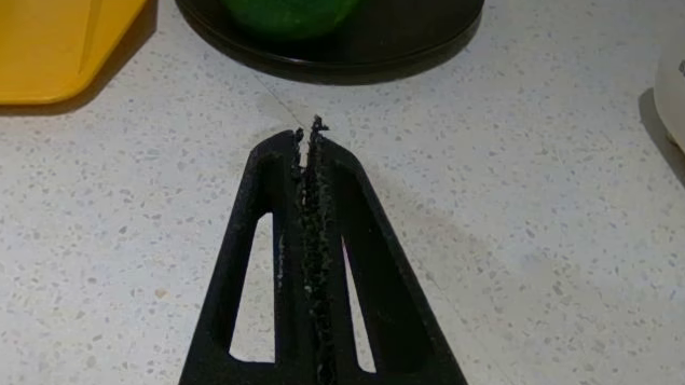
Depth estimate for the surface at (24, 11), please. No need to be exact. approximately 40 centimetres
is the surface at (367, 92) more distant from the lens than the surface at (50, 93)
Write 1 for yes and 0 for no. 1
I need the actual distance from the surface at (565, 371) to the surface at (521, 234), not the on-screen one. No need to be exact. approximately 7 centimetres
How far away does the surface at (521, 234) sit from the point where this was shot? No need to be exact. approximately 36 centimetres
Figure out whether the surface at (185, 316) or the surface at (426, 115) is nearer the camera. the surface at (185, 316)
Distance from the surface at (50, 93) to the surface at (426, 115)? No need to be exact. approximately 21 centimetres
